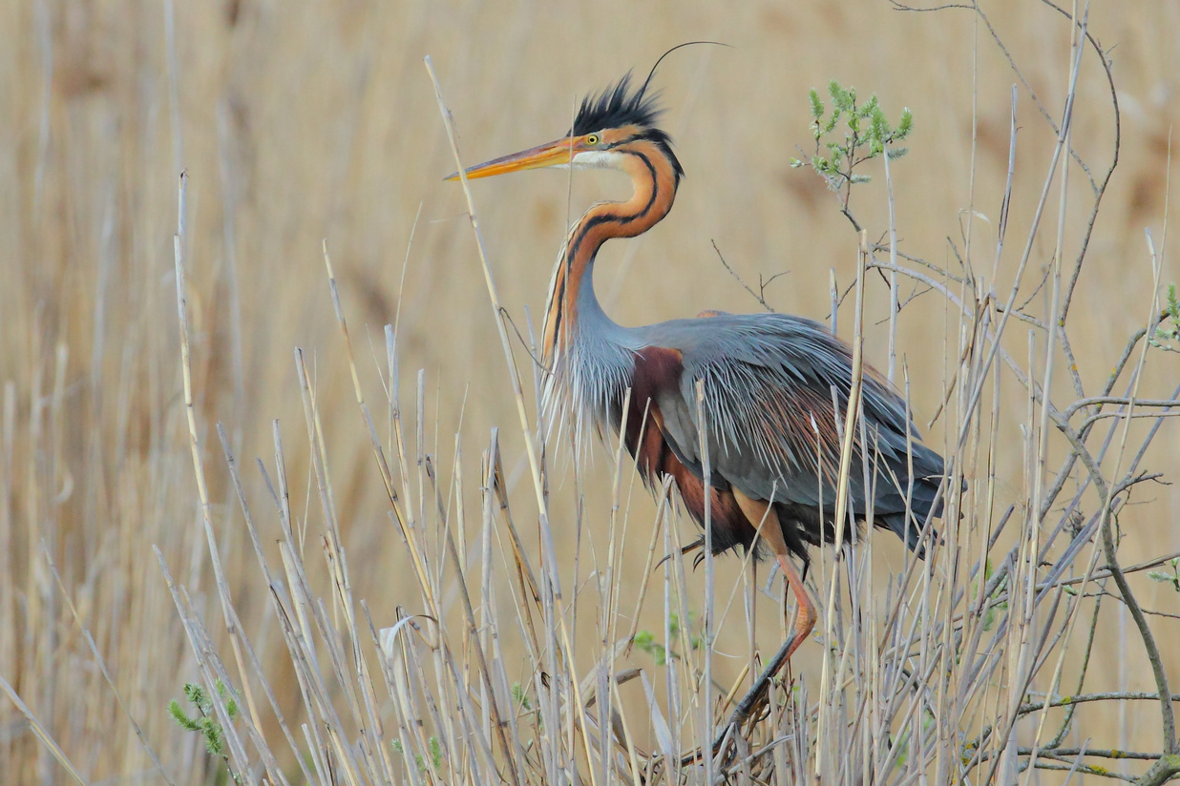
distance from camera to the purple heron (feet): 6.9
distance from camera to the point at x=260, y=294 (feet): 8.8
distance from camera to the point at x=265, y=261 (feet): 8.8
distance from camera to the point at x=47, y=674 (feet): 7.7
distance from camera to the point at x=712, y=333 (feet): 6.9
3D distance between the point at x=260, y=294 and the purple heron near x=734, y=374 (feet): 2.7
